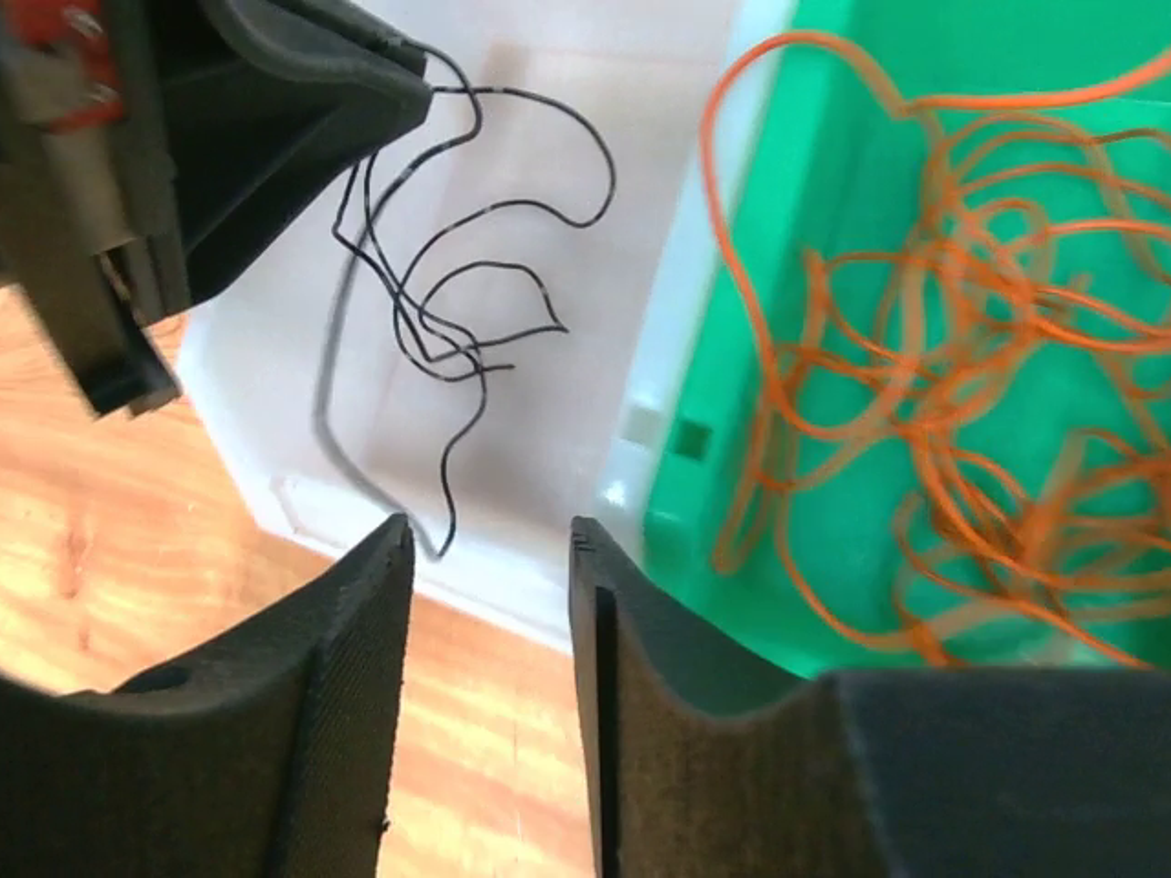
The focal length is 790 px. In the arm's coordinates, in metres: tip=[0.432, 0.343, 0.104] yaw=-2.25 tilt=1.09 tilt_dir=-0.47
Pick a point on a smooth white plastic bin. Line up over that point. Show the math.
Smooth white plastic bin: pixel (626, 55)
Where the gripper would land: (610, 551)
Offset right in the picture: about 0.010 m
Offset up in the picture: about 0.150 m
Picture right, in the arm's axes = (cos(yaw), sin(yaw)) = (cos(-2.25), sin(-2.25)) = (-0.628, -0.778)
Picture up, in the arm's axes = (-sin(yaw), cos(yaw)) = (0.778, -0.628)
Move = offset right * picture right + offset up * picture up = 0.010 * (-0.628, -0.778) + 0.150 * (0.778, -0.628) = (0.110, -0.102) m
Target = tip + move = (0.432, 0.343) + (0.110, -0.102) = (0.542, 0.241) m
Distance to move = sqrt(0.110^2 + (-0.102)^2) = 0.150 m
Already lined up (within 0.02 m)? 0.150 >= 0.02, so no
